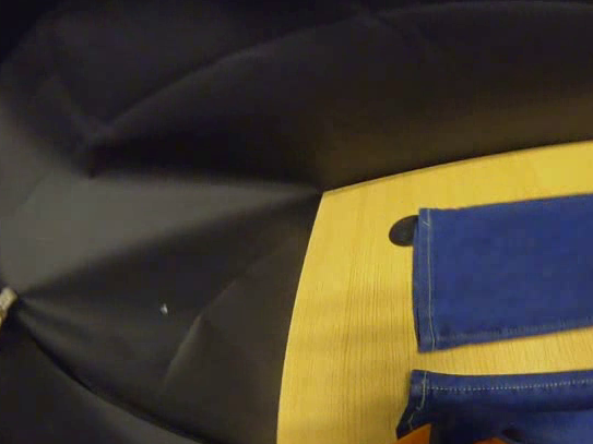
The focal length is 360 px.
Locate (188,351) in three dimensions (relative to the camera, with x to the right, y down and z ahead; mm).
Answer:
(-208, 233, 557)

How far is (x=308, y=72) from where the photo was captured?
0.359m

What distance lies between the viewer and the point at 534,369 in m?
0.195

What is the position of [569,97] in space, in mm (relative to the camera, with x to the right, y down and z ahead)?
(311, -198, 314)

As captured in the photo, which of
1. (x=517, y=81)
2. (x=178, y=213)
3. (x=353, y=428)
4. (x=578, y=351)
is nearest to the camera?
(x=578, y=351)

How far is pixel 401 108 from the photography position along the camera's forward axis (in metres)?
0.393

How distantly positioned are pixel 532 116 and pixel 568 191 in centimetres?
12.6

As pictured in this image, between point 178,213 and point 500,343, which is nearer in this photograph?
point 500,343

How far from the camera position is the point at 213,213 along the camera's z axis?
1.813 ft

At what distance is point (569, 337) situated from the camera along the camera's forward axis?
0.196 m

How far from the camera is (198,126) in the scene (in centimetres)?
42.7

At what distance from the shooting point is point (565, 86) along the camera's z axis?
0.303 meters

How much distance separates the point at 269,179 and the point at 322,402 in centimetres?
35.2

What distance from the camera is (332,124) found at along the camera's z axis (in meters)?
0.428

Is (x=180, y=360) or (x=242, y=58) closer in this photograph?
(x=242, y=58)

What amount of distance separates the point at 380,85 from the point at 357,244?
220 millimetres

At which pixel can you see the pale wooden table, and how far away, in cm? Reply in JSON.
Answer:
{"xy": [346, 308], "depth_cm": 35.5}

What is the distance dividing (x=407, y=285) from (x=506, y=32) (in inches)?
12.84
